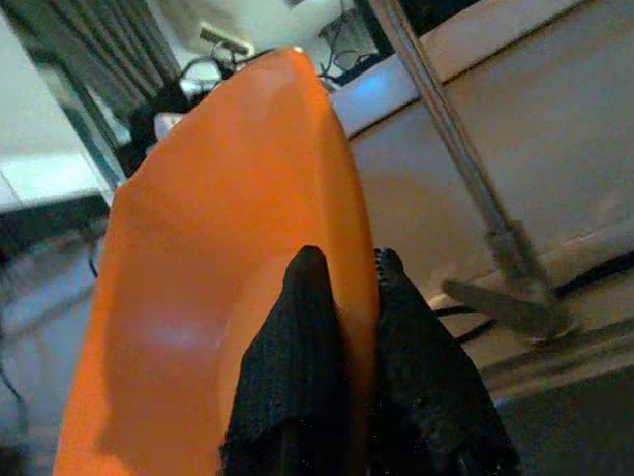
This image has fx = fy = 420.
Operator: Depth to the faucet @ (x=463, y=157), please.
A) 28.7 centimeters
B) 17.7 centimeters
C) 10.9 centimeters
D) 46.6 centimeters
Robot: A
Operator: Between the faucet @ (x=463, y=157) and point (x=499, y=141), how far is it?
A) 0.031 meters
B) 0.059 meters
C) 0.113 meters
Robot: B
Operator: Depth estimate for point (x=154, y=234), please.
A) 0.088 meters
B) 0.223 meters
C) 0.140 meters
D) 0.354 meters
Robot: B
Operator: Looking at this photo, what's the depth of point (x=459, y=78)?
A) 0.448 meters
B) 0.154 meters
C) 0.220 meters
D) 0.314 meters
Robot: D
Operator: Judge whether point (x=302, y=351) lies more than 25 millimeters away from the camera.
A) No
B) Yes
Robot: B
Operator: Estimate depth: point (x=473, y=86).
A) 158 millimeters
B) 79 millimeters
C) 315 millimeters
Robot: C
